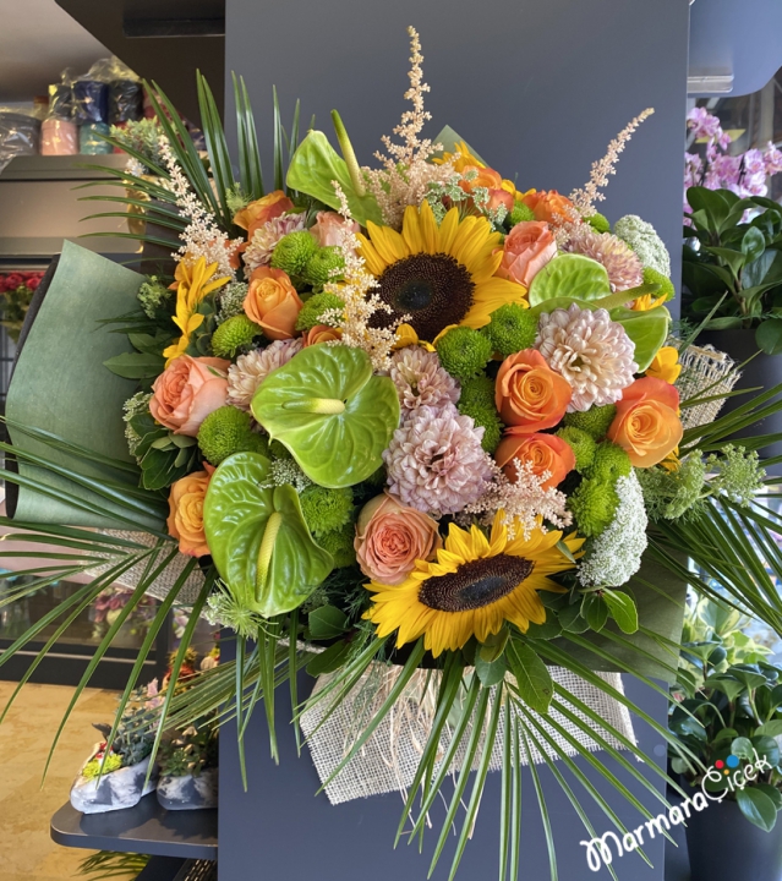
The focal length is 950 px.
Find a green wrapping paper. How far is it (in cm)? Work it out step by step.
Location: (72, 388)
Endpoints: (60, 523), (85, 251)
Size in pixels = sqrt((85 - 60)^2 + (523 - 251)^2) = 273 px
Real size: about 18.8 cm
Distance from the camera = focal length * real size / size in pixels = 950 * 18.8 / 273 = 65.4 cm
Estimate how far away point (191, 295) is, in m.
0.619
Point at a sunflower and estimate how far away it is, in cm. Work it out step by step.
Location: (471, 587)
Endpoints: (373, 622), (581, 543)
Size in pixels = sqrt((581 - 373)^2 + (622 - 543)^2) = 222 px
Real size: about 13.6 cm
Distance from the camera = focal length * real size / size in pixels = 950 * 13.6 / 222 = 58.2 cm
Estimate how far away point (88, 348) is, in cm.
66.6
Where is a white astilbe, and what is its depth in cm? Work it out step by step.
Location: (408, 154)
Endpoints: (395, 228), (415, 29)
Size in pixels = sqrt((415 - 395)^2 + (228 - 29)^2) = 200 px
Real size: about 12.7 cm
Distance from the camera = focal length * real size / size in pixels = 950 * 12.7 / 200 = 60.3 cm
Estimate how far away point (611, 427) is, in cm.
57.7
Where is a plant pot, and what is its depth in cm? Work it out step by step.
Location: (113, 789)
Endpoints: (71, 802), (157, 776)
Size in pixels = sqrt((157 - 71)^2 + (802 - 776)^2) = 90 px
Real size: about 8.8 cm
Distance from the camera = focal length * real size / size in pixels = 950 * 8.8 / 90 = 92.9 cm
